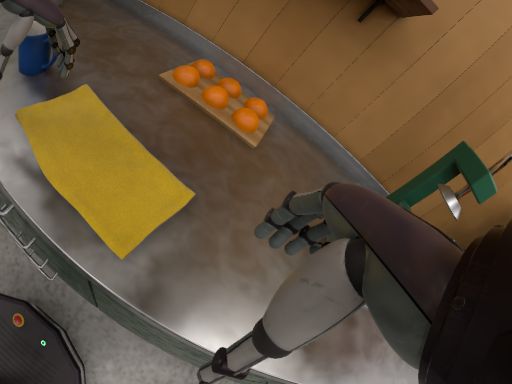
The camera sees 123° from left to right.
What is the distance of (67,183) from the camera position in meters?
0.260

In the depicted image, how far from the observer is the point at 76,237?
0.802ft

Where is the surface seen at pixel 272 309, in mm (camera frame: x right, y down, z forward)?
(7, 48, 90)

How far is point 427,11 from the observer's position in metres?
0.280

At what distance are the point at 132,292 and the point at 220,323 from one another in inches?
5.01

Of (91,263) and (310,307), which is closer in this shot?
(310,307)

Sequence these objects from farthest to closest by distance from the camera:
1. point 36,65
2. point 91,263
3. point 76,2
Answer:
point 76,2, point 36,65, point 91,263

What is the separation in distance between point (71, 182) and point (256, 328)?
316 millimetres

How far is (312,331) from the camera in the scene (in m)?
0.079

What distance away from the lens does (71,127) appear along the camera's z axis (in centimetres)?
30.1

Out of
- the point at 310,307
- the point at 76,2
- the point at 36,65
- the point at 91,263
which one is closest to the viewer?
the point at 310,307

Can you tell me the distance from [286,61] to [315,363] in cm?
76.3

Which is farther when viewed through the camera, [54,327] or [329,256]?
[54,327]

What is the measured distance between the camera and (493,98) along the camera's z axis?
0.455 m

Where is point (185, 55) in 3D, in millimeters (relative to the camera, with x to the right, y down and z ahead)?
(-220, -425, 640)

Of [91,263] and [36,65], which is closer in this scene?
[91,263]

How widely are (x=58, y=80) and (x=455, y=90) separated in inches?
40.73

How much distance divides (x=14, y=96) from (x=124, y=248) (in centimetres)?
37.3

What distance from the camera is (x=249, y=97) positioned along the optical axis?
0.670 m

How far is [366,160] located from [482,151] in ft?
1.531

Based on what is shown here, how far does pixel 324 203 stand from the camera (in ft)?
0.382

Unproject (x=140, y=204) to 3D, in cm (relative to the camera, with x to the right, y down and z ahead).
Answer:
(-16.6, 1.8, 31.7)

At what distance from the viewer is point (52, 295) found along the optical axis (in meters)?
0.726
